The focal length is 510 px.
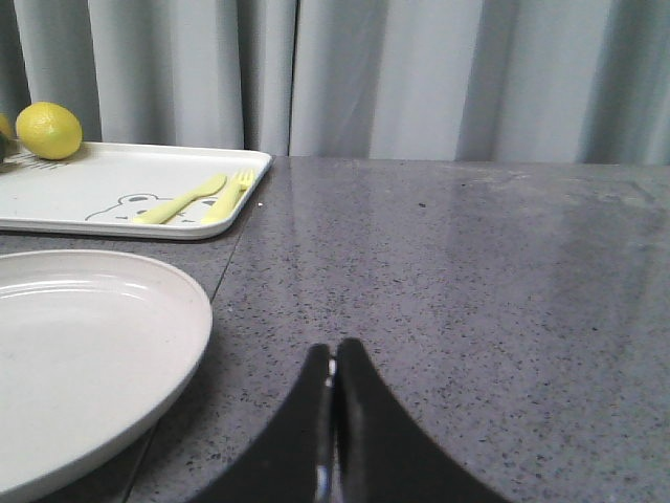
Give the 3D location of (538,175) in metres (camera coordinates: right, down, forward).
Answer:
(0.255, -0.079, 0.640)

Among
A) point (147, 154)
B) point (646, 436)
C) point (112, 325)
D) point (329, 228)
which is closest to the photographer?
point (646, 436)

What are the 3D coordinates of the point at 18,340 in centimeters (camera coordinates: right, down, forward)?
(-16.9, 5.4, 28.1)

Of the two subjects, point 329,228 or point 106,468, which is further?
point 329,228

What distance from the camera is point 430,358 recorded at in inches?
11.15

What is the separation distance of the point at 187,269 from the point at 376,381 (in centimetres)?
30.2

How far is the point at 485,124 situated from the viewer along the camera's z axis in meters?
0.712

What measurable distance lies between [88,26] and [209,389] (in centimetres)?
60.6

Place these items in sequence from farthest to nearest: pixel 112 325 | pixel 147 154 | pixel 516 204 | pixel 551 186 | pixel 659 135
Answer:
pixel 659 135
pixel 147 154
pixel 551 186
pixel 516 204
pixel 112 325

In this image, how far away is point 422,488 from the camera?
0.063m

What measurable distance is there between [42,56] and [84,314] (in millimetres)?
511

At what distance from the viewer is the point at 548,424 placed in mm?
240

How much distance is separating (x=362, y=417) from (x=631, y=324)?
0.997 ft

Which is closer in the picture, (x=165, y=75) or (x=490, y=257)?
(x=490, y=257)

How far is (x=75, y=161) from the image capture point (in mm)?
616

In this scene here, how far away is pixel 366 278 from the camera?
0.370m

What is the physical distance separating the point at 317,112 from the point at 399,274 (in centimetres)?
37.0

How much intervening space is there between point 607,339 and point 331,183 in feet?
1.124

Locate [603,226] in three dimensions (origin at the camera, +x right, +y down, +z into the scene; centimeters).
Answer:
(25.2, -1.2, 48.3)

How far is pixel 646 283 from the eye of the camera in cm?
37.7

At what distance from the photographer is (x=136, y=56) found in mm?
674

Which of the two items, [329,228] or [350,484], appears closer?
[350,484]

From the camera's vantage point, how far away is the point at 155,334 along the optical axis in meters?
0.286
